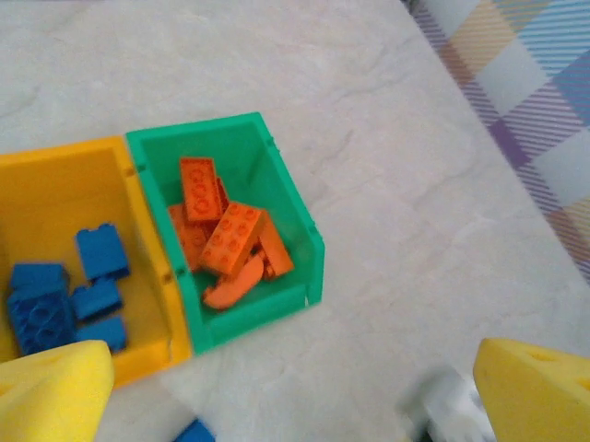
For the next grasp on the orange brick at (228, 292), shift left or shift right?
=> left
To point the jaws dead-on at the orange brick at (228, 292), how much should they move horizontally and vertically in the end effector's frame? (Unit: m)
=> 0.052 to the left / 0.114 down
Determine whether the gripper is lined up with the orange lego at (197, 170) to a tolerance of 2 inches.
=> No
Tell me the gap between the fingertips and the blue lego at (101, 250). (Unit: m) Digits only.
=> 0.247
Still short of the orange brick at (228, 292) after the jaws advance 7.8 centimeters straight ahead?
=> Yes
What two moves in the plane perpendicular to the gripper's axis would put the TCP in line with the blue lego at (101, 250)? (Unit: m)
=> 0.151 to the left / 0.075 down
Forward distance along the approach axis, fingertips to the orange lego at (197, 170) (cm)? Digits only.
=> 25.8
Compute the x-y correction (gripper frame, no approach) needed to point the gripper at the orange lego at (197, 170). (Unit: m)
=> 0.086 to the left / 0.033 down
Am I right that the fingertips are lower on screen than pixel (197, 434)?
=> No
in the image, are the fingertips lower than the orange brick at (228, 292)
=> Yes
